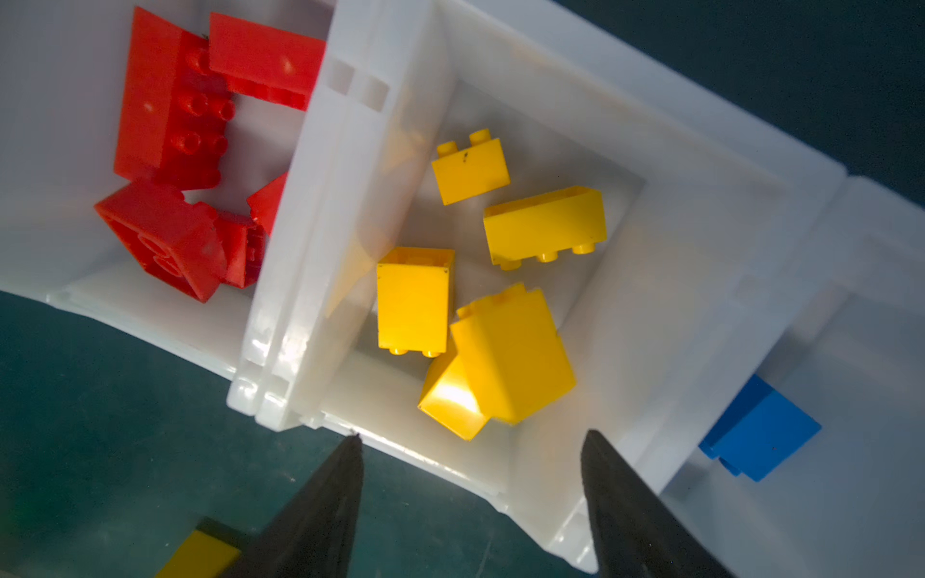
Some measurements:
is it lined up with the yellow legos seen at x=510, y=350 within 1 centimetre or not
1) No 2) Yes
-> 1) No
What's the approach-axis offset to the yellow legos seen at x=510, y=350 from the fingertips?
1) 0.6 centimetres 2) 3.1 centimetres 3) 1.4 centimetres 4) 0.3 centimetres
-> 2) 3.1 centimetres
